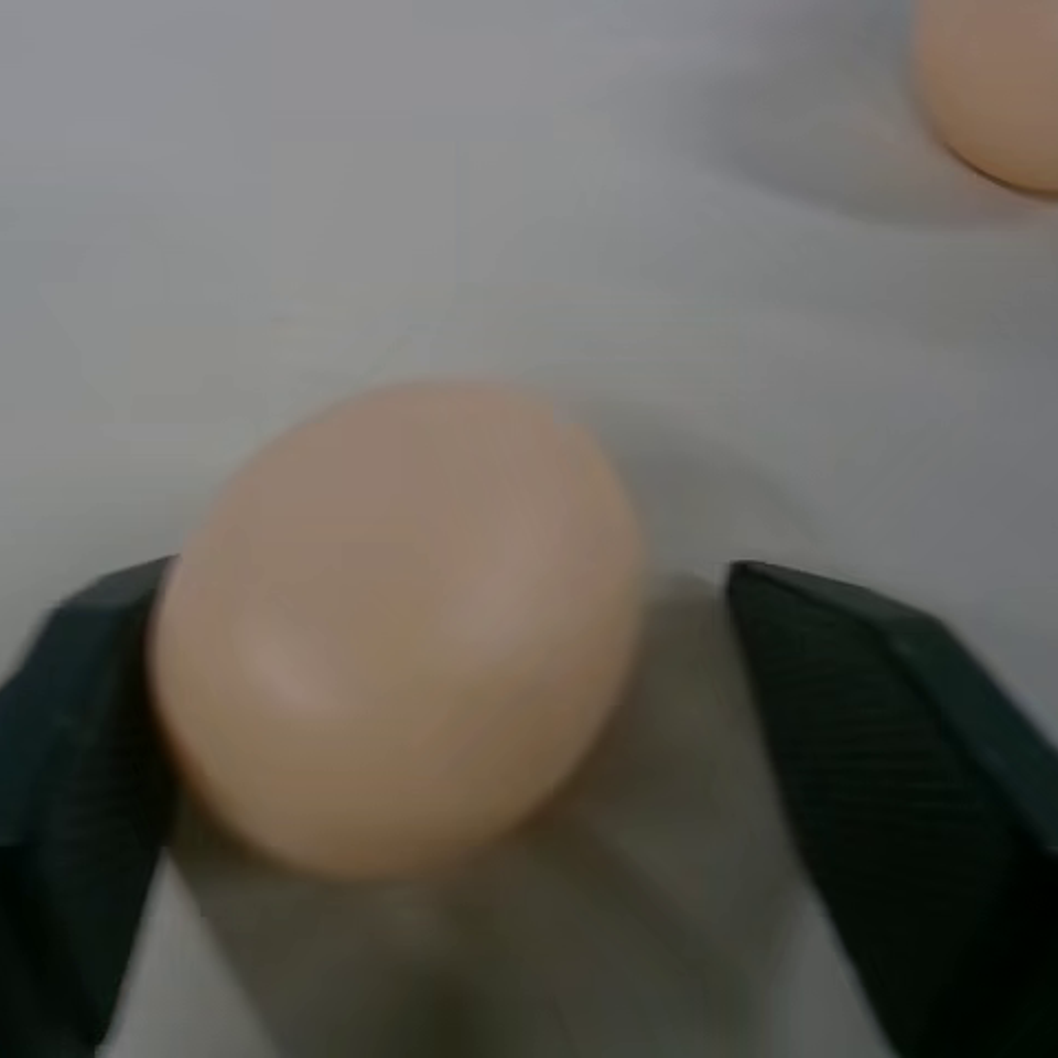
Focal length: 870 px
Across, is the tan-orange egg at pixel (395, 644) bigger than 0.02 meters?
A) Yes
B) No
A
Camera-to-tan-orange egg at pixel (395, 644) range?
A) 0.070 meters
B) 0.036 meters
A
